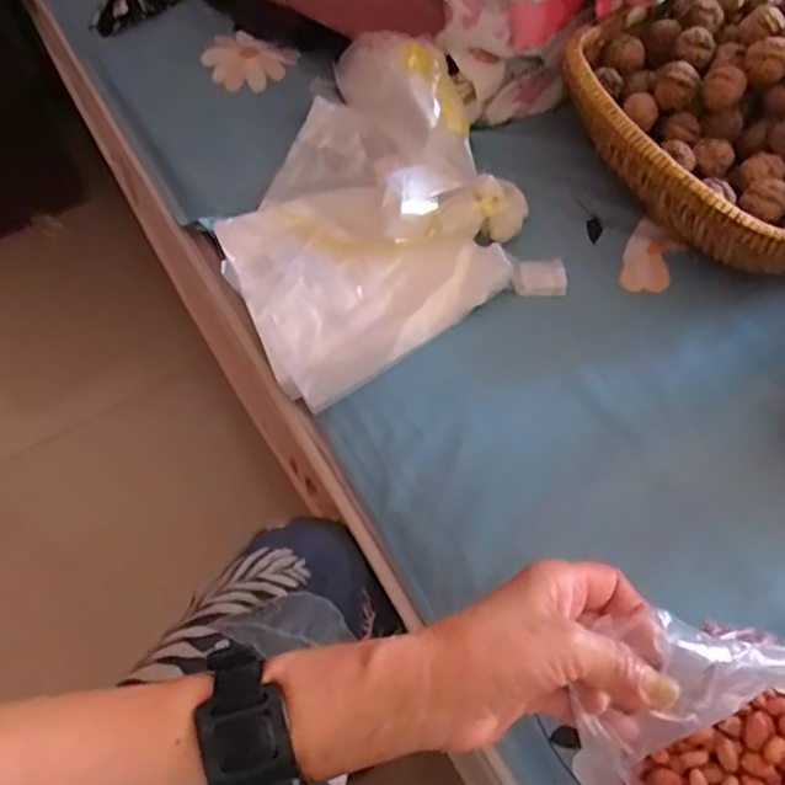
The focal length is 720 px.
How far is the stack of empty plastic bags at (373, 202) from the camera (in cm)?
60.0
